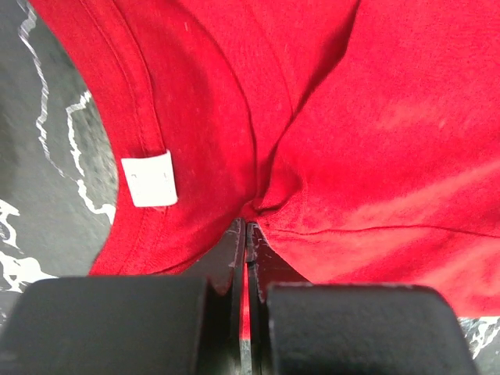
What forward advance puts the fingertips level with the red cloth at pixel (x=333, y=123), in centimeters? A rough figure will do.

4 cm

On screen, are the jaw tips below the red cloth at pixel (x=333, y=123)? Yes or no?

yes

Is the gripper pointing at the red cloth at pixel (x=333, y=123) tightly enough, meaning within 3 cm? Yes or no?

no

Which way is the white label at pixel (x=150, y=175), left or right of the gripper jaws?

left

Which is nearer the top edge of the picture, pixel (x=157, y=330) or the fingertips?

the fingertips

